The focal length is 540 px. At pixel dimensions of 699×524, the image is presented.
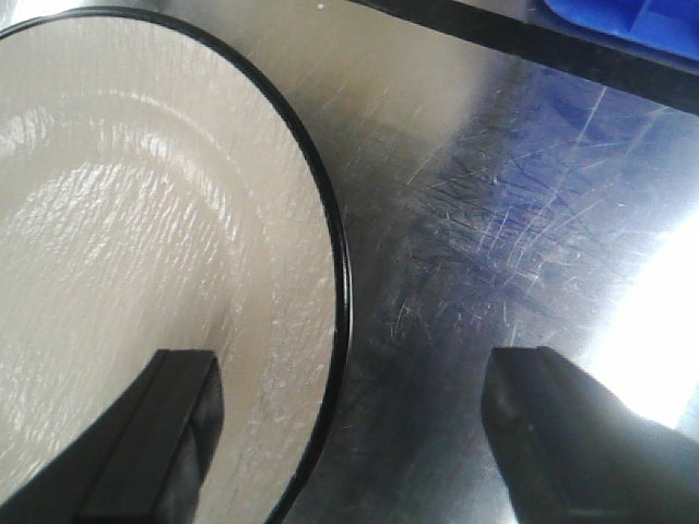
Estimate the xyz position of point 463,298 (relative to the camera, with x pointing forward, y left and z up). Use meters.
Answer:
(0.229, -0.049, -0.023)

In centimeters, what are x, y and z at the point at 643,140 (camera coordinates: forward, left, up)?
(22.9, -12.4, 4.4)

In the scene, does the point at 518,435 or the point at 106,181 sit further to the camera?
the point at 106,181

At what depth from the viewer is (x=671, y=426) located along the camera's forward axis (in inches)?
8.18

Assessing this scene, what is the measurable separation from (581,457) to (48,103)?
0.778 ft

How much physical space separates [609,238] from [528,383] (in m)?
0.154

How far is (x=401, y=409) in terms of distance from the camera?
22.4cm

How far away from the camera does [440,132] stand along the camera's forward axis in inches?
9.61

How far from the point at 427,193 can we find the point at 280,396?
11.1 cm

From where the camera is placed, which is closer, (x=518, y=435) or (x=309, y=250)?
(x=518, y=435)

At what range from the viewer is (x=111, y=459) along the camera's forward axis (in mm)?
76

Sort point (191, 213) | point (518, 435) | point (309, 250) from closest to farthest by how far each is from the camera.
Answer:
point (518, 435)
point (309, 250)
point (191, 213)

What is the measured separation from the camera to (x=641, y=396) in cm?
21.1

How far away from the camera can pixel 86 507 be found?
66mm

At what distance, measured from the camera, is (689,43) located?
0.226 meters

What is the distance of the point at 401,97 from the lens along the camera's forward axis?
25.1cm

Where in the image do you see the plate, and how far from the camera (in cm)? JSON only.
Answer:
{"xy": [132, 241], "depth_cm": 22.4}

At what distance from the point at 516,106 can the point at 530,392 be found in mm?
178
